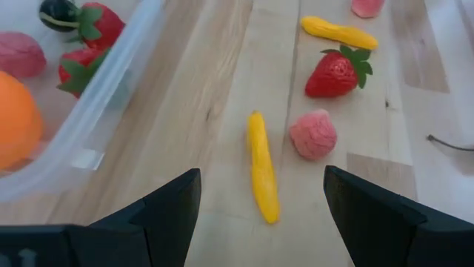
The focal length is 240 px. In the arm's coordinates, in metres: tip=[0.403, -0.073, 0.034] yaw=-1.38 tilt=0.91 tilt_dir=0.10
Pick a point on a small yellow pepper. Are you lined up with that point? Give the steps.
Small yellow pepper: pixel (262, 167)
Where the gripper would land if lowered vertically: (249, 202)
Gap right in the image ~ 0.007 m
Gap up in the image ~ 0.018 m
Image right, in the arm's axes = (cos(yaw), sin(yaw)) = (cos(-1.38), sin(-1.38)) = (0.190, -0.982)
Image up, in the arm's axes = (-sin(yaw), cos(yaw)) = (0.982, 0.190)
Move = gap right * image right + gap up * image up = 0.007 * (0.190, -0.982) + 0.018 * (0.982, 0.190) = (0.019, -0.003) m
Target = tip + move = (0.403, -0.073) + (0.019, -0.003) = (0.422, -0.076) m
Length of the move = sqrt(0.019**2 + (-0.003)**2) = 0.019 m
Lined up (within 0.02 m)? 0.019 < 0.02, so yes
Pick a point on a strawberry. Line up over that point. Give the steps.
Strawberry: pixel (337, 72)
Where the gripper would land if lowered vertically: (249, 202)
Gap right in the image ~ 0.057 m
Gap up in the image ~ 0.081 m
Image right, in the arm's axes = (cos(yaw), sin(yaw)) = (cos(-1.38), sin(-1.38)) = (0.190, -0.982)
Image up, in the arm's axes = (-sin(yaw), cos(yaw)) = (0.982, 0.190)
Move = gap right * image right + gap up * image up = 0.057 * (0.190, -0.982) + 0.081 * (0.982, 0.190) = (0.090, -0.041) m
Target = tip + move = (0.403, -0.073) + (0.090, -0.041) = (0.493, -0.114) m
Length of the move = sqrt(0.090**2 + (-0.041)**2) = 0.099 m
Lined up to begin with (within 0.02 m)? 0.099 >= 0.02, so no
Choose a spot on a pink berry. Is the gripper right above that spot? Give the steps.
Pink berry: pixel (312, 133)
Where the gripper would land if lowered vertically: (249, 202)
Gap right in the image ~ 0.035 m
Gap up in the image ~ 0.035 m
Image right, in the arm's axes = (cos(yaw), sin(yaw)) = (cos(-1.38), sin(-1.38)) = (0.190, -0.982)
Image up, in the arm's axes = (-sin(yaw), cos(yaw)) = (0.982, 0.190)
Move = gap right * image right + gap up * image up = 0.035 * (0.190, -0.982) + 0.035 * (0.982, 0.190) = (0.041, -0.028) m
Target = tip + move = (0.403, -0.073) + (0.041, -0.028) = (0.444, -0.101) m
Length of the move = sqrt(0.041**2 + (-0.028)**2) = 0.050 m
Lined up (within 0.02 m)? 0.050 >= 0.02, so no
